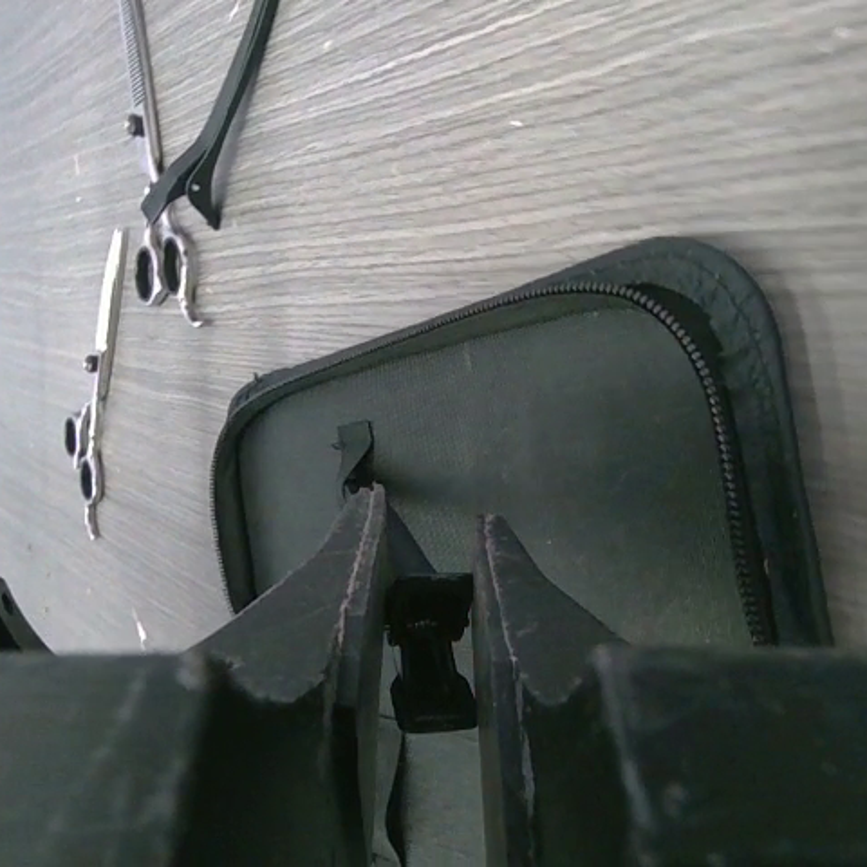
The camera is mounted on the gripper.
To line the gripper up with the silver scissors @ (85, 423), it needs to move 19.7cm to the left.
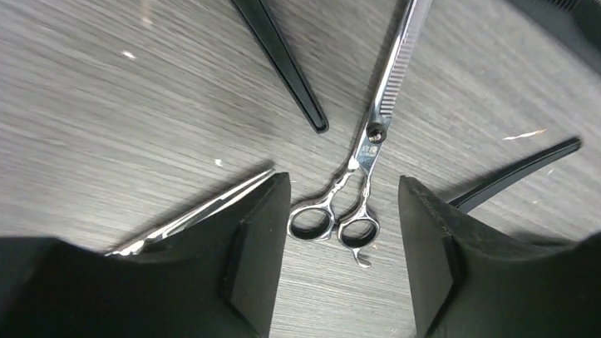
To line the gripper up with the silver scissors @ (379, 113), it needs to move 1.7cm to the right.
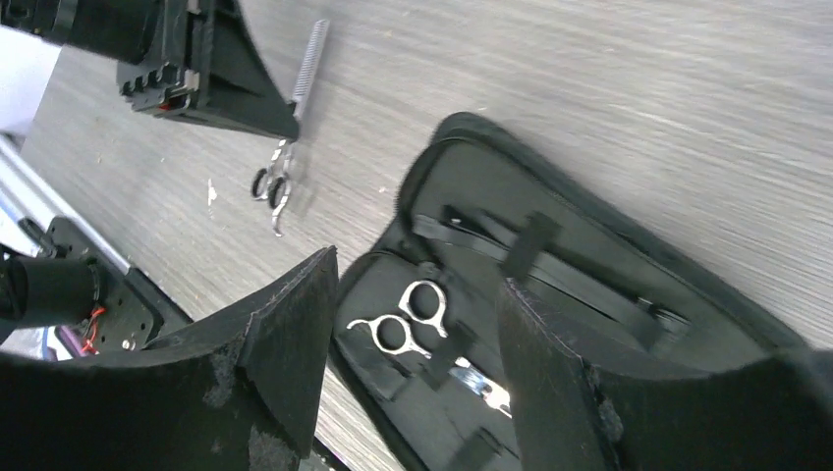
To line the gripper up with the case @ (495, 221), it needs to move 4.5cm to the right.
